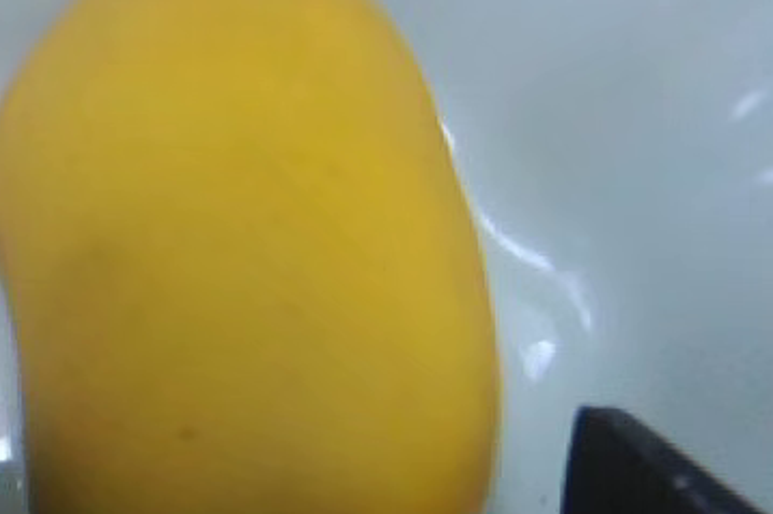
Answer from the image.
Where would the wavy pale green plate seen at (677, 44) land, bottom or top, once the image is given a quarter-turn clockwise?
bottom
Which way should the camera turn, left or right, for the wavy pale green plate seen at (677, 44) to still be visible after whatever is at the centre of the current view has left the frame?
right
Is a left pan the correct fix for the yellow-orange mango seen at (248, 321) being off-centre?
yes
